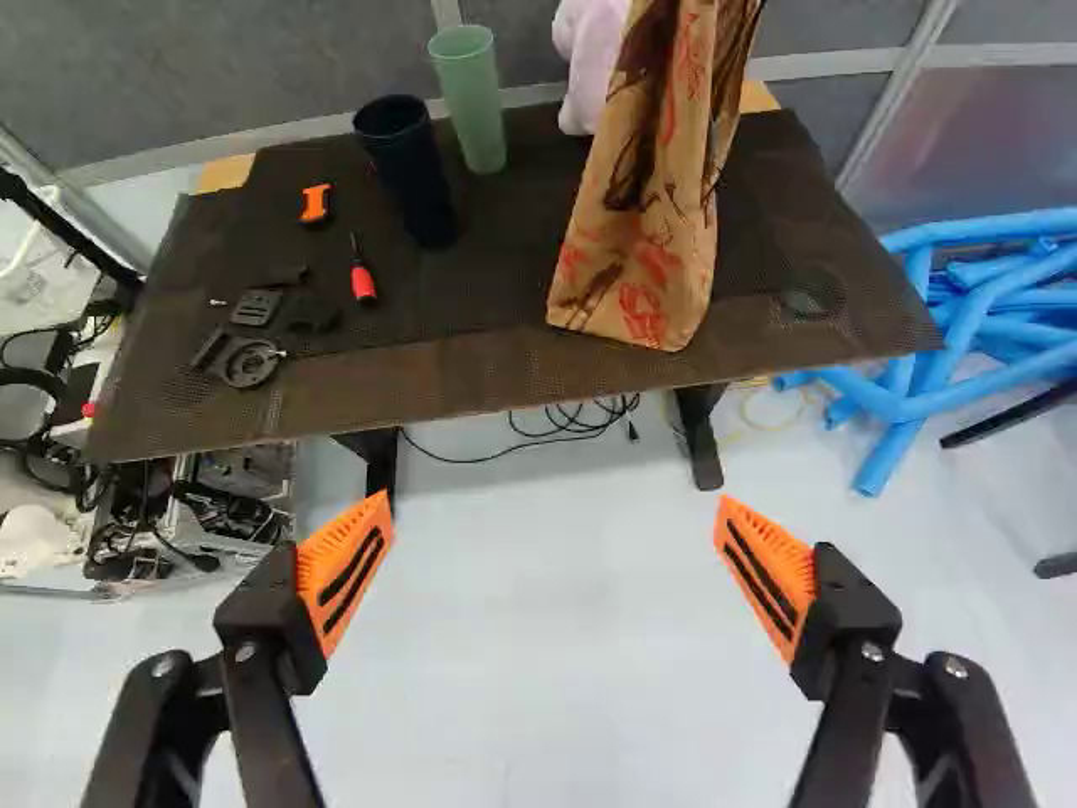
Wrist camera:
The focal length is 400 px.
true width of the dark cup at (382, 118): 8 centimeters.
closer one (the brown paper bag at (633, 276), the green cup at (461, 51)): The brown paper bag.
